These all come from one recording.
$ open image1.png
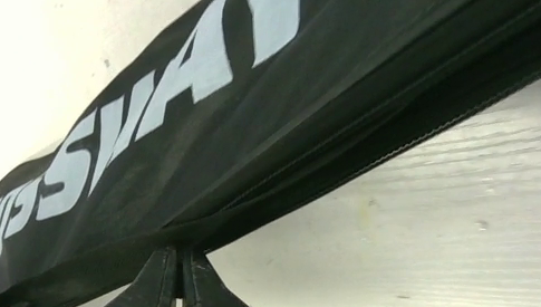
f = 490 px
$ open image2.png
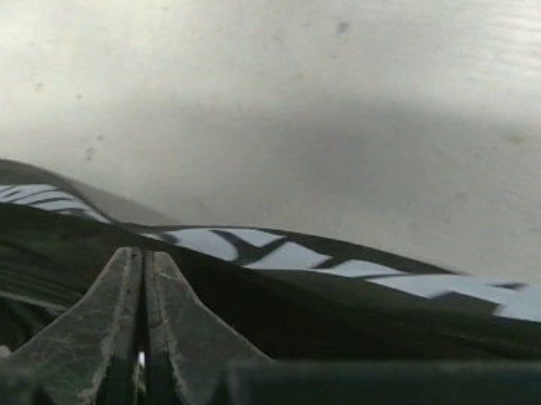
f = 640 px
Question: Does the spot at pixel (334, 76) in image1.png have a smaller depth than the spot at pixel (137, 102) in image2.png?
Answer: yes

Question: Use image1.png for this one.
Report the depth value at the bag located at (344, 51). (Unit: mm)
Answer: 130 millimetres

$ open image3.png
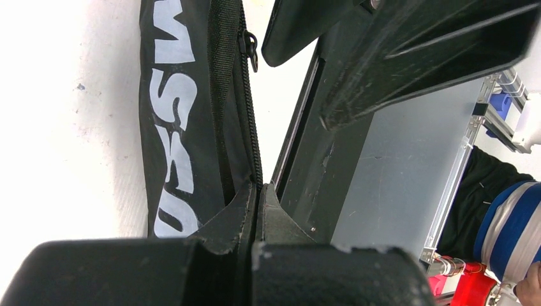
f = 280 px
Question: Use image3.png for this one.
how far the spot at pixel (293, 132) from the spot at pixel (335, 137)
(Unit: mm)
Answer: 80 millimetres

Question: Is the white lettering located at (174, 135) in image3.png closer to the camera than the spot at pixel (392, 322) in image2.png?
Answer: no

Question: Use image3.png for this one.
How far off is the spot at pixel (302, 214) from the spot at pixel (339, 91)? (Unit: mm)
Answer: 321 millimetres

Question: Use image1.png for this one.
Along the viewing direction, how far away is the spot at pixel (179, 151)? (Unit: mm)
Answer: 173 millimetres

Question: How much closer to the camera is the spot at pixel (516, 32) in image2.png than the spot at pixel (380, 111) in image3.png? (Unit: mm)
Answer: 194 millimetres

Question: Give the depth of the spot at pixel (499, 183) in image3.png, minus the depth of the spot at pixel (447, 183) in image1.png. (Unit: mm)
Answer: 698 millimetres

